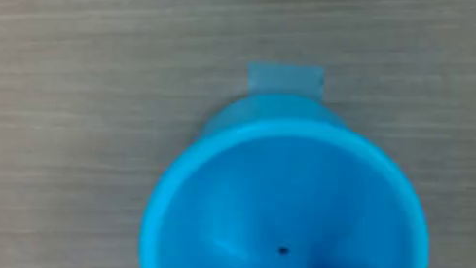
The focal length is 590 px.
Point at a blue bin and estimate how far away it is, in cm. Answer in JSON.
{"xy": [279, 199], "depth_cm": 27.4}
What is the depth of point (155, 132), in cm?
27.3
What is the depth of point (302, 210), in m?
0.275
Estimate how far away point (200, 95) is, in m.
0.268
